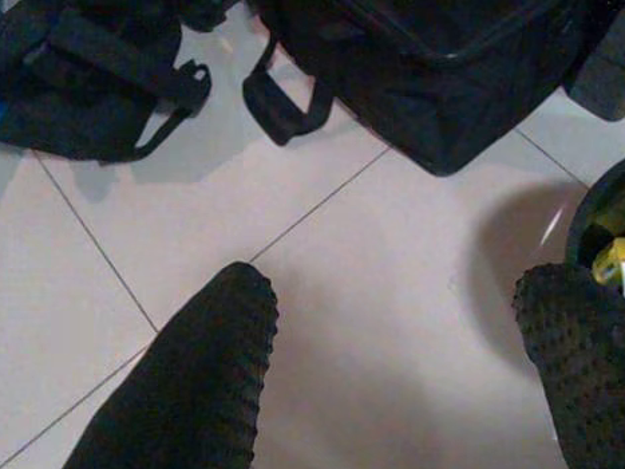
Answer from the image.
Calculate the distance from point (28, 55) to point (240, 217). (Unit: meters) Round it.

0.31 m

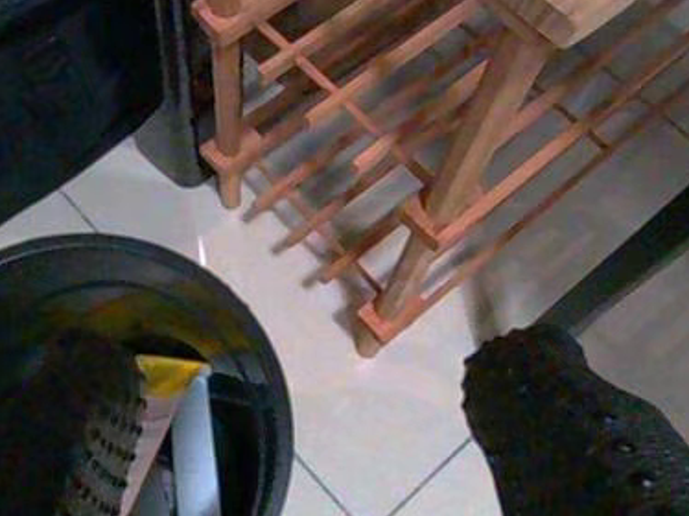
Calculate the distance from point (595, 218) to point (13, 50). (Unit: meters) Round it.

0.57 m

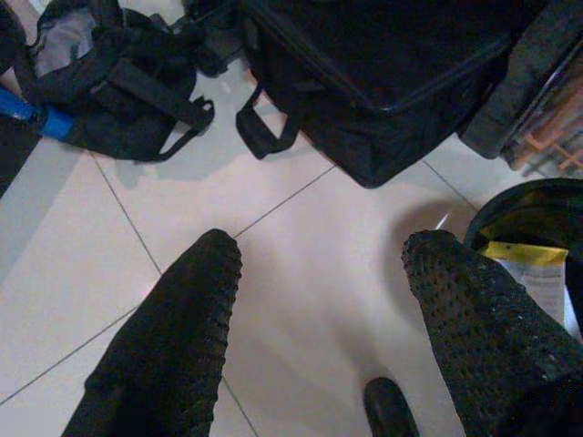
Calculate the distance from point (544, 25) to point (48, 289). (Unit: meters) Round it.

0.94 m

